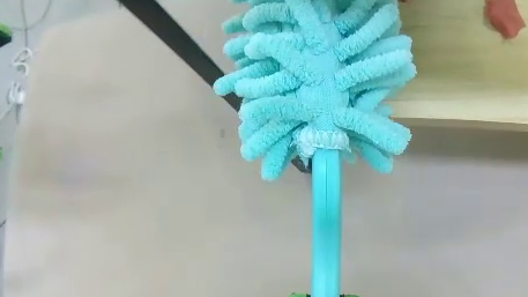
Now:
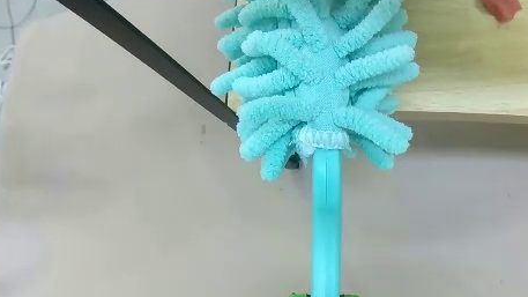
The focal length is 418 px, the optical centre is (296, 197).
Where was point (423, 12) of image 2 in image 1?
[435, 27]
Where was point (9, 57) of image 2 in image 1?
[23, 59]
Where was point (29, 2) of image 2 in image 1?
[43, 6]
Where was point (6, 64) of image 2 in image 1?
[19, 65]
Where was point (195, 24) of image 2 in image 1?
[216, 33]
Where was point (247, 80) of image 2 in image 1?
moved
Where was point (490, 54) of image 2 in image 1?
[495, 68]
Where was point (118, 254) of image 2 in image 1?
[135, 252]
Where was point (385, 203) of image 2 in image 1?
[394, 208]
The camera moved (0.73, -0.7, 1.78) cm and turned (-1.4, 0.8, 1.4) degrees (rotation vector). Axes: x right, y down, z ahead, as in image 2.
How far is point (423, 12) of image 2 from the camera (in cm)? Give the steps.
Same point in image 1: (435, 27)
Lens distortion: too large to triangulate
Depth by eye ≈ 20.5 cm
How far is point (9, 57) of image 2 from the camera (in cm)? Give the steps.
Same point in image 1: (23, 59)
Lens distortion: too large to triangulate
Depth by eye ≈ 161.8 cm
